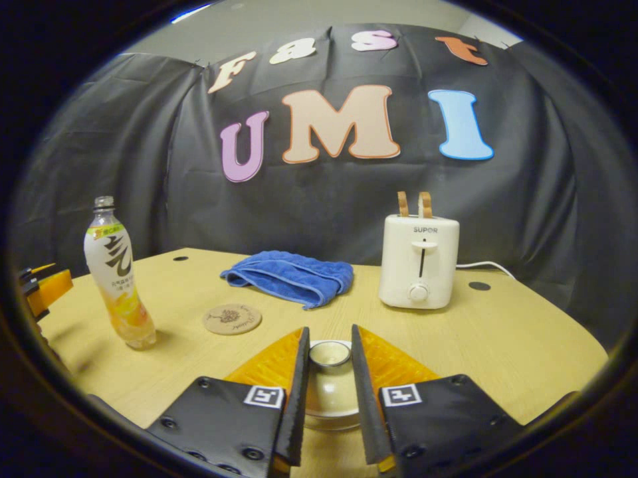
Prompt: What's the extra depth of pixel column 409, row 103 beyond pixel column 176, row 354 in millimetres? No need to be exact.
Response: 322 mm

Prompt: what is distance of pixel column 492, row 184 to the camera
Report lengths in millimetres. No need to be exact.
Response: 438 mm

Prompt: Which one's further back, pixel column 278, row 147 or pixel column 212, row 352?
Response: pixel column 278, row 147

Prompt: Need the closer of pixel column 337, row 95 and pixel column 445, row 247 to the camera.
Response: pixel column 445, row 247

